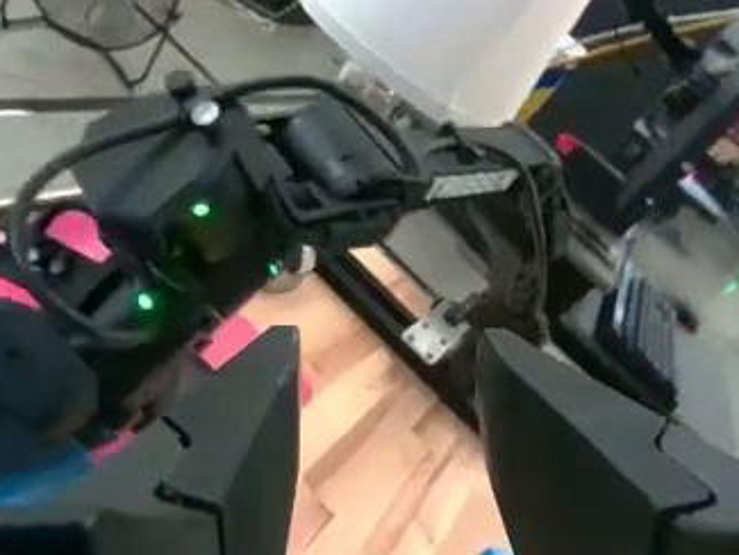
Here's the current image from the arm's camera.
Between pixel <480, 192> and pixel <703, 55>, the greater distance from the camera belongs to pixel <703, 55>.
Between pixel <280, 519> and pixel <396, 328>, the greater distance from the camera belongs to pixel <396, 328>.
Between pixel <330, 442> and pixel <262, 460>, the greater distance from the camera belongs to pixel <330, 442>.
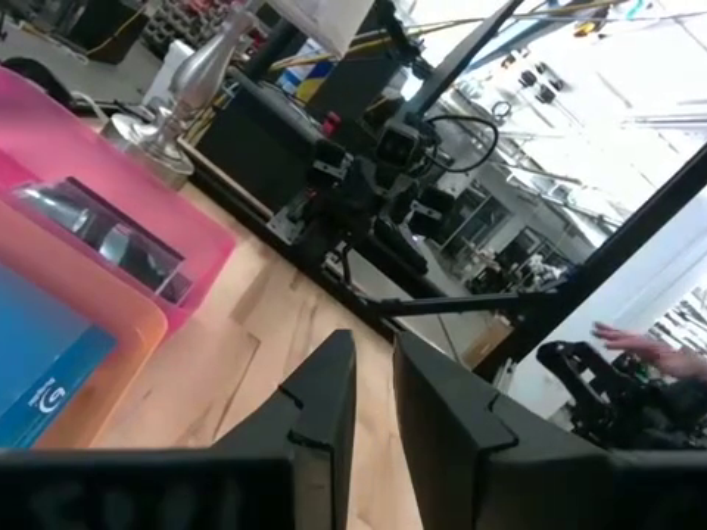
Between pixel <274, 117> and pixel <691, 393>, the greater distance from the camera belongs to pixel <274, 117>.
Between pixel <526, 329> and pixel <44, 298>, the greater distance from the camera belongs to pixel <526, 329>.
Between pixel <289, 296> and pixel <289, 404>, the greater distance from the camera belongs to pixel <289, 296>.
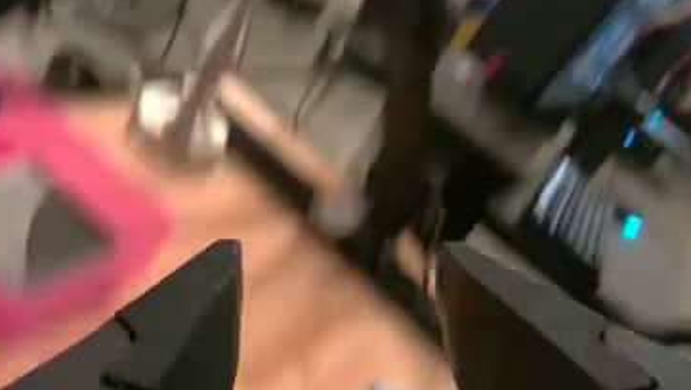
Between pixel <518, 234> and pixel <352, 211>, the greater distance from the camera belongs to pixel <518, 234>.
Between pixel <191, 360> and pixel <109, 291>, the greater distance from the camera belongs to pixel <109, 291>.
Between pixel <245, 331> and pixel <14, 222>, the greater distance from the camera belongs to pixel <245, 331>.
